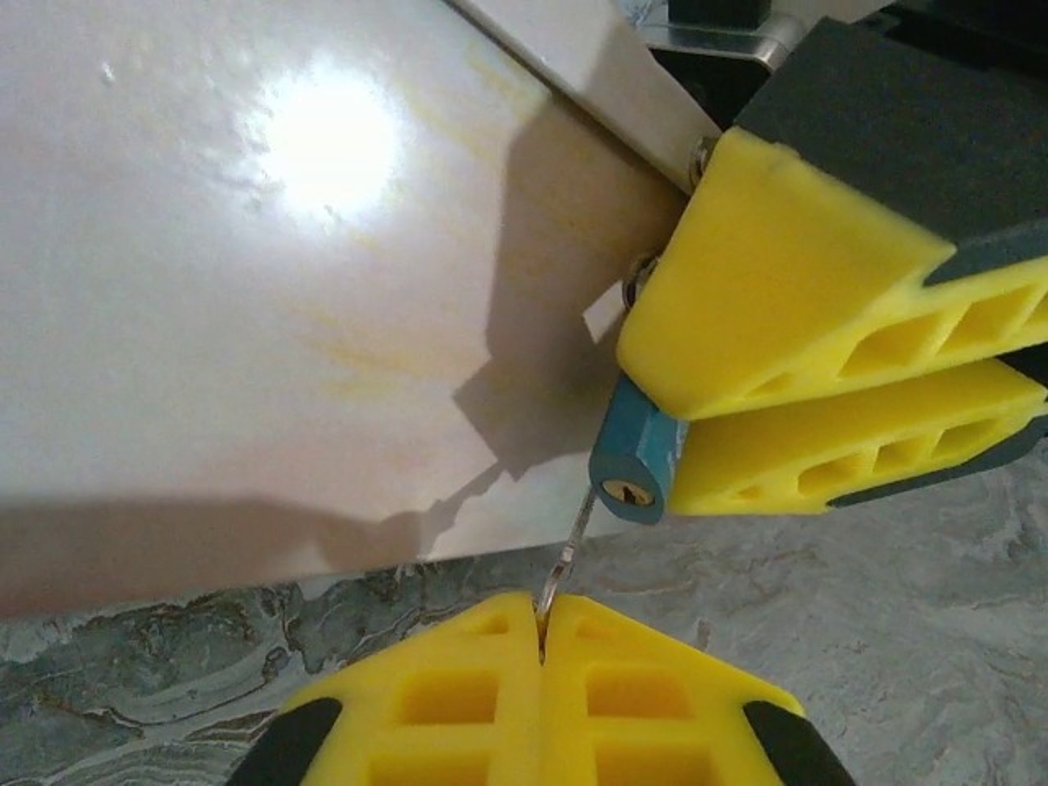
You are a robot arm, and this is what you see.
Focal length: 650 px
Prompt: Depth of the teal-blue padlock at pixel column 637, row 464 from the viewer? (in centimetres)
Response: 8.8 centimetres

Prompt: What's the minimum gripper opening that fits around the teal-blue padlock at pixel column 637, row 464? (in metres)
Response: 0.012 metres

